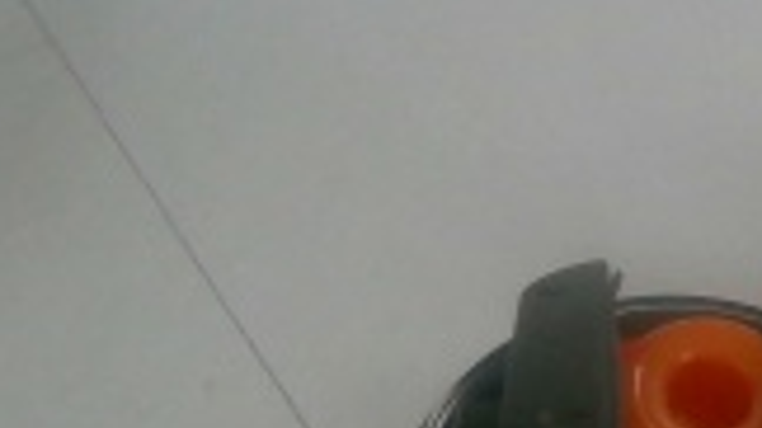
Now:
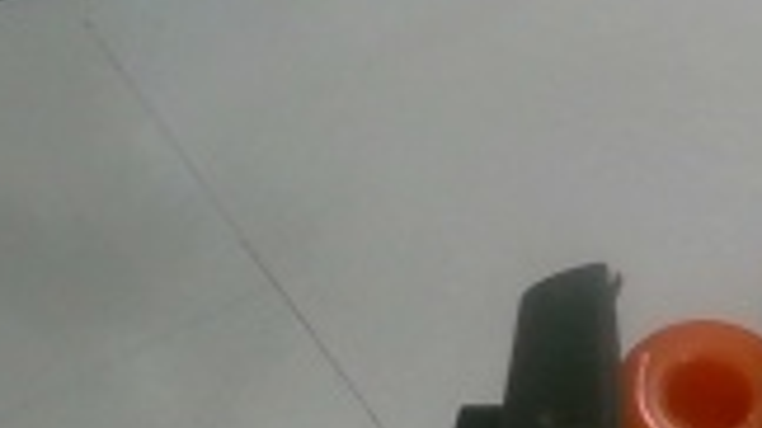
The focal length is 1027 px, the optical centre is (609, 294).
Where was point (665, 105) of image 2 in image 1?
out of view
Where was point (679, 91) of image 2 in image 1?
out of view
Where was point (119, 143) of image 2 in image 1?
out of view
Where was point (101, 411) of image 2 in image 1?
out of view
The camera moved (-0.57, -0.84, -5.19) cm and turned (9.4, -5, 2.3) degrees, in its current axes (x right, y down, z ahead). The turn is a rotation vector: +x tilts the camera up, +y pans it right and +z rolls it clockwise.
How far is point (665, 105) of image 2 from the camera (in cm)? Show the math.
Same point in image 1: out of view, so can't triangulate
Estimated depth: about 30.4 cm
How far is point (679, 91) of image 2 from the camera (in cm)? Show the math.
Same point in image 1: out of view, so can't triangulate
Estimated depth: about 30.9 cm
